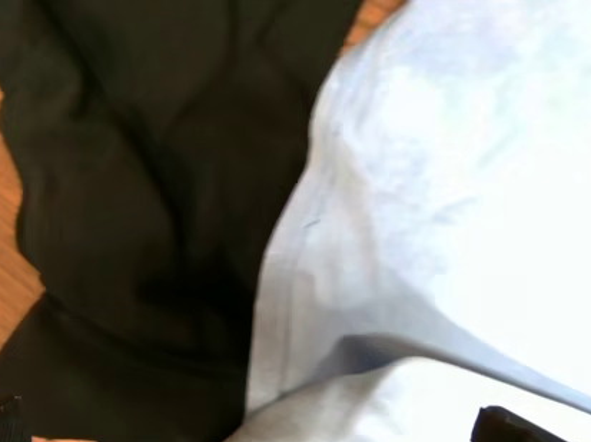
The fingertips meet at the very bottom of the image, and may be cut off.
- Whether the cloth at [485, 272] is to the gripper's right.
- Yes.
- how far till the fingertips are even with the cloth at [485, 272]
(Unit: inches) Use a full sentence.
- To be level with the cloth at [485, 272], the gripper must still advance 5.5 in.
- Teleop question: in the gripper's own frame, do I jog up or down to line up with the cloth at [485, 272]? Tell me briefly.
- Go down.
